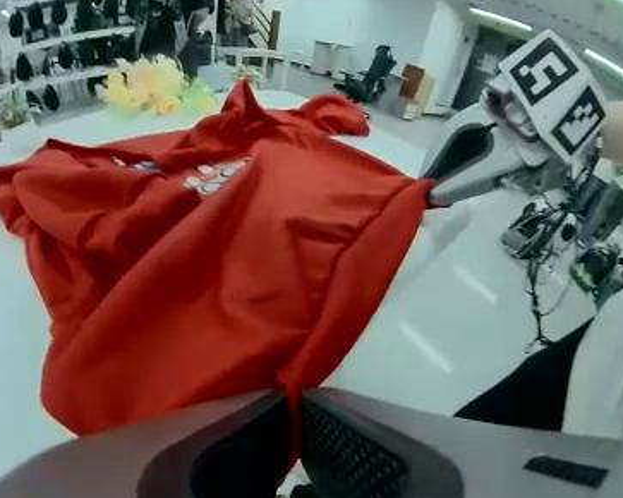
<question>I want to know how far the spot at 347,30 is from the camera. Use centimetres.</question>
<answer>about 448.3 cm</answer>
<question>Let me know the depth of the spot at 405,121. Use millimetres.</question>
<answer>about 4339 mm</answer>
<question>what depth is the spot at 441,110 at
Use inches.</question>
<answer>about 221.7 in</answer>
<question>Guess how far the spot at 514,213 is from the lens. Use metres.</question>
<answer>about 2.423 m</answer>
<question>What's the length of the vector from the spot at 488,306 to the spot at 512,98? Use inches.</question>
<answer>about 61.7 in</answer>
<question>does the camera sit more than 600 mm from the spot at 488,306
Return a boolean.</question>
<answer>true</answer>
